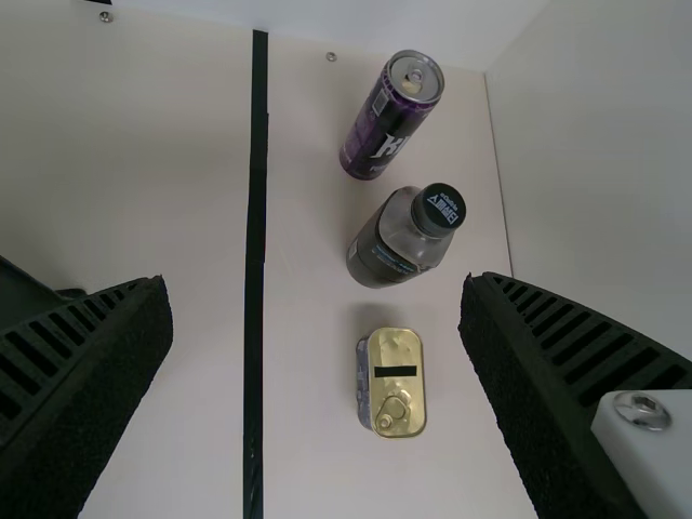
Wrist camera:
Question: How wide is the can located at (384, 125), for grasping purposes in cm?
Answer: 5.4 centimeters

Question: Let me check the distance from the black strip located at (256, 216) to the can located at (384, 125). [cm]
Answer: 16.2 centimeters

